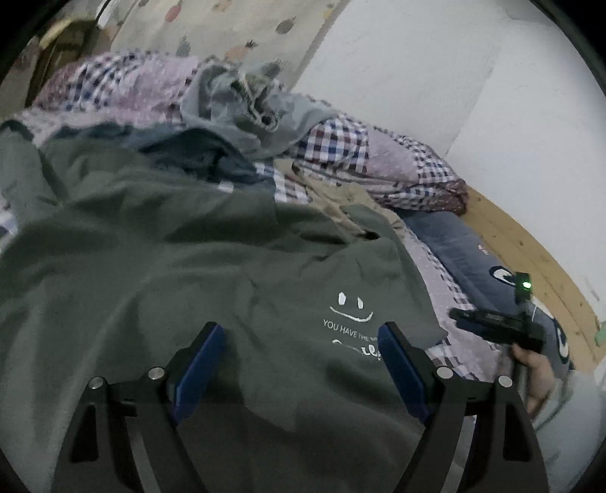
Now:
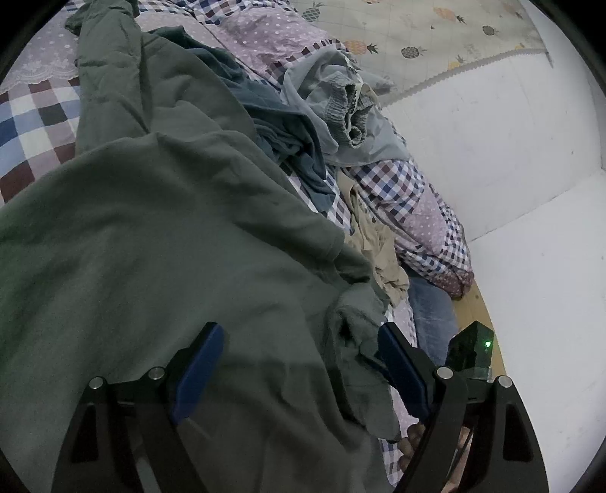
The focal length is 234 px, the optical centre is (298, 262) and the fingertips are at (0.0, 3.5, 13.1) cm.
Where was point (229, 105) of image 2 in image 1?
[123, 155]
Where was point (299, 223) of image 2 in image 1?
[213, 205]
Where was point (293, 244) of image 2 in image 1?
[225, 229]
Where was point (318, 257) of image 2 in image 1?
[261, 229]
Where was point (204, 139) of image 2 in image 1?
[102, 186]
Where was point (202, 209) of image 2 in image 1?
[127, 240]
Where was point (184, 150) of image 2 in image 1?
[88, 202]
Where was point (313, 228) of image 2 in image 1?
[231, 203]
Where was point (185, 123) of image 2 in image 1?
[92, 186]
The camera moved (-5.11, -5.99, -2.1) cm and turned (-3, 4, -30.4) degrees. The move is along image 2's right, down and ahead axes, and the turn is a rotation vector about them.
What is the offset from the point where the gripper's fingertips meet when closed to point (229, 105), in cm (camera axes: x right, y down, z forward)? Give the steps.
Match in image 1: (123, 155)
Lens distortion: too large to triangulate
Depth ≈ 19.4 cm
Right of the camera ≈ -7.1 cm
Down from the camera ≈ -16.3 cm
From the fingertips = (right, down, depth) − fingertips = (-7.1, -16.3, 19.4) − (0.0, 3.5, 13.1) = (-7.1, -19.8, 6.3) cm
Between the fingers? no
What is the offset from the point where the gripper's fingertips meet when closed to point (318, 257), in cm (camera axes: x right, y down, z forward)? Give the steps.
Match in image 1: (261, 229)
Lens distortion: small
With the camera's turn undone = (261, 229) rotated by (3, -4, 30.4) degrees = (270, 198)
Disparity in y = 198 − 257 = -59 px
Pixels from centre = 198 − 262 = -64 px
Depth = (focal length × move down − pixels from centre × move ahead) ÷ disparity = (234 × (-5.99) − (-64) × (-2.1)) ÷ (-59) = (-1401.66 − 134.4) ÷ (-59) = -1536.06 ÷ (-59) = 26.0 cm
Right of the camera = (x − centre x) × depth ÷ focal length = (318 − 298) × 26.0 ÷ 234 = 2.2 cm
Down from the camera = (y − centre y) × depth ÷ focal length = (257 − 262) × 26.0 ÷ 234 = -0.6 cm
From the fingertips = (right, down, depth) − fingertips = (2.2, -0.6, 26.0) − (0.0, 3.5, 13.1) = (2.2, -4.1, 12.9) cm
Between the fingers? no
